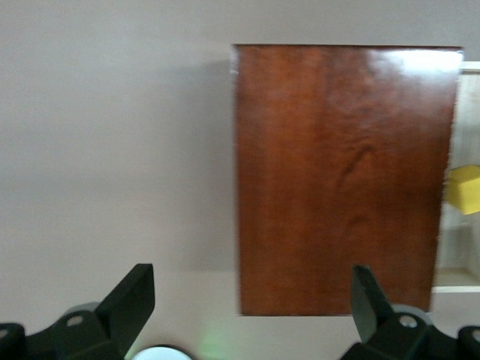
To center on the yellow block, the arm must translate right.
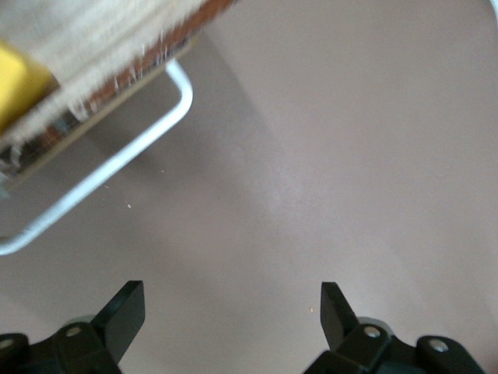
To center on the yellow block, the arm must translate left.
